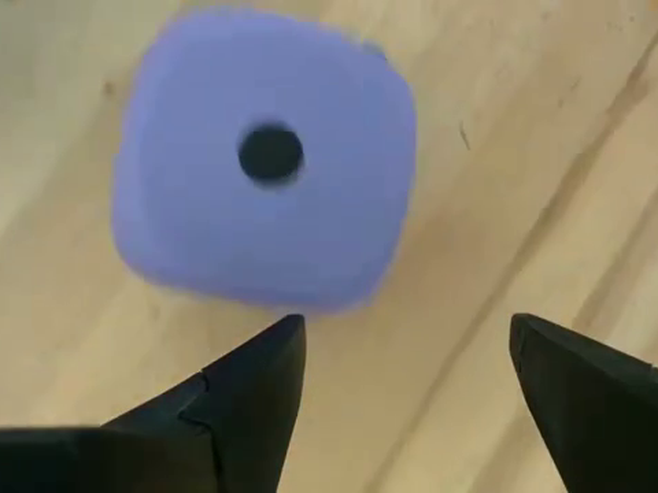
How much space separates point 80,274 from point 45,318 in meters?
0.021

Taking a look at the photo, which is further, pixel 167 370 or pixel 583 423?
pixel 167 370

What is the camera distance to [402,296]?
0.201 metres

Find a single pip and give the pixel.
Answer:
(272,152)

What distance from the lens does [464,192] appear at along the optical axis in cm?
20.4

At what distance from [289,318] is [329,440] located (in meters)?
0.119

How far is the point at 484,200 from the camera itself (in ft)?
0.673

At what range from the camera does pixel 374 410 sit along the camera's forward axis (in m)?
0.202

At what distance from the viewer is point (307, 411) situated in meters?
0.197

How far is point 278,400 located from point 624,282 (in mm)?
210

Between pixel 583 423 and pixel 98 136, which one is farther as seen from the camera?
pixel 98 136

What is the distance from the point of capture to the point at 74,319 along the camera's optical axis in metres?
0.184

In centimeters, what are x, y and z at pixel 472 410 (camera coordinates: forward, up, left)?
(20.8, -7.9, -6.9)

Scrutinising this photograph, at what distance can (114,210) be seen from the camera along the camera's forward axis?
0.185 metres

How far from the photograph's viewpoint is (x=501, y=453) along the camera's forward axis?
0.691ft

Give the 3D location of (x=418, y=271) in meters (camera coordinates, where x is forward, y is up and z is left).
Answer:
(0.202, -0.012, -0.042)

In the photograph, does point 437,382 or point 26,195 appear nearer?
point 26,195

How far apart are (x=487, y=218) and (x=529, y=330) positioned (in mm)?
123
